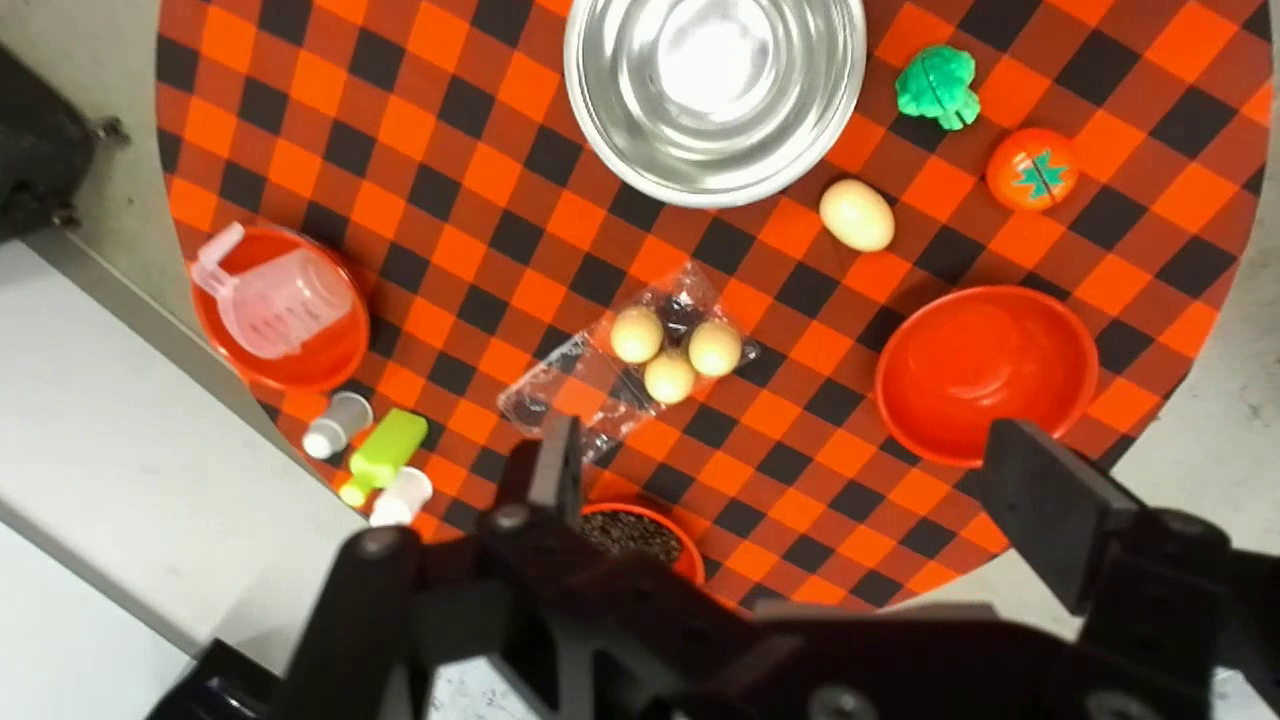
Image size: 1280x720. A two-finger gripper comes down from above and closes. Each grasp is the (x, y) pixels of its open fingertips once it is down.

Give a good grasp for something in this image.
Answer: [[604, 314], [675, 342]]

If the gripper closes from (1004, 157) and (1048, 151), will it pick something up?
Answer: No

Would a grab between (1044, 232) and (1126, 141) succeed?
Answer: No

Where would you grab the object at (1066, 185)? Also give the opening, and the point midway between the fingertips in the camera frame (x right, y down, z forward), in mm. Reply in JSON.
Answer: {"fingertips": [[986, 210], [1066, 118]], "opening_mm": 80, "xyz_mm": [284, -147, 546]}

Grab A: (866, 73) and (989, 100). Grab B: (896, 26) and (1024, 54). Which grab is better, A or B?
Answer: A

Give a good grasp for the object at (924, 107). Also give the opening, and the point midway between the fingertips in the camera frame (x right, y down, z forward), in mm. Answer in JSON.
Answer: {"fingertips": [[900, 127], [961, 31]], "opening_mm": 72, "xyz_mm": [205, -202, 523]}

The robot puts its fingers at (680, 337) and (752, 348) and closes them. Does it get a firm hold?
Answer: Yes

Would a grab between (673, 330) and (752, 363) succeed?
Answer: Yes

